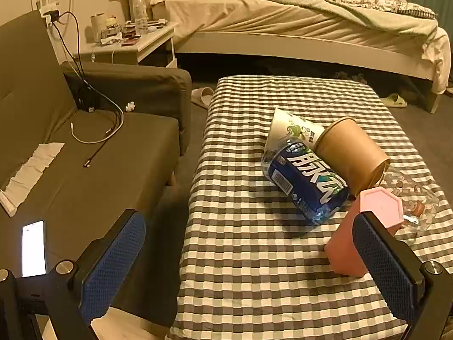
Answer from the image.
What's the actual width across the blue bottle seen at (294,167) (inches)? 2.3 in.
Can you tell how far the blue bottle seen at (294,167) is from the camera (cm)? 30.2 cm.
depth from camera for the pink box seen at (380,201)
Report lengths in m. 0.221 m.
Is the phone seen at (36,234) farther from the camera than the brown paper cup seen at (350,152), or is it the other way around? The phone.
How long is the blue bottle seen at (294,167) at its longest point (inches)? 4.4 in.
